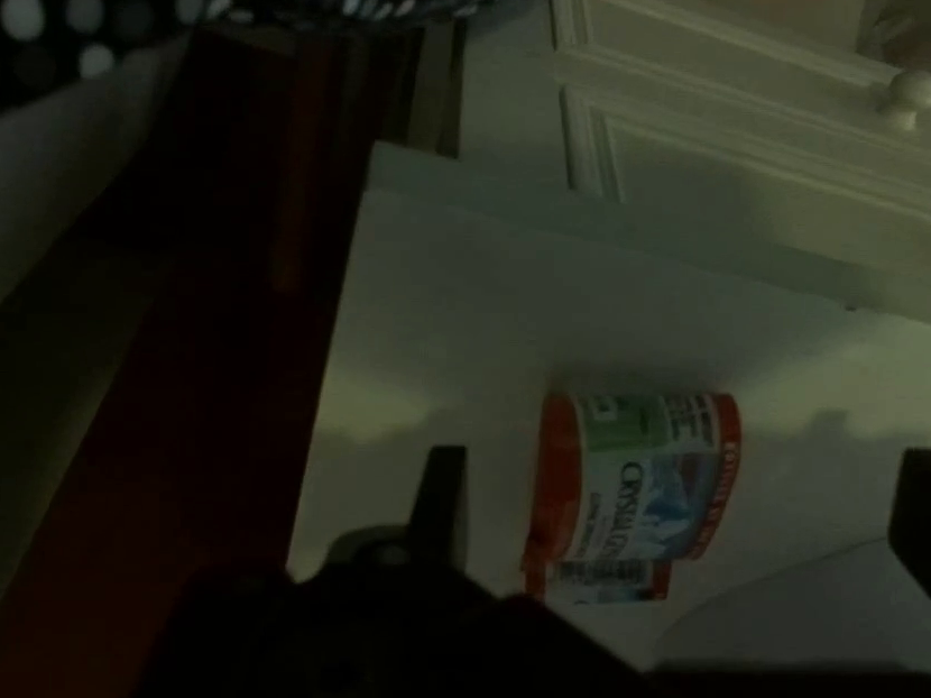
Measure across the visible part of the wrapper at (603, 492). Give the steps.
Physical size ≈ 4.4 cm
Edge pixels: (535, 483), (725, 509)
Size in pixels = √((725 - 535)² + (509 - 483)²) = 192 px
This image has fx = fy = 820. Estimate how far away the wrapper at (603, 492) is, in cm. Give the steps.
Depth = focal length × physical size / size in pixels = 820 × 4.4 / 192 = 18.8 cm
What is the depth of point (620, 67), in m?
0.284
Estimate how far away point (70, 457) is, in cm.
27.7
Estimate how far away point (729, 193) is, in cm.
24.1
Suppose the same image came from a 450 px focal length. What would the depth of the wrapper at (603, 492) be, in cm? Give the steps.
Depth = focal length × physical size / size in pixels = 450 × 4.4 / 192 = 10.3 cm
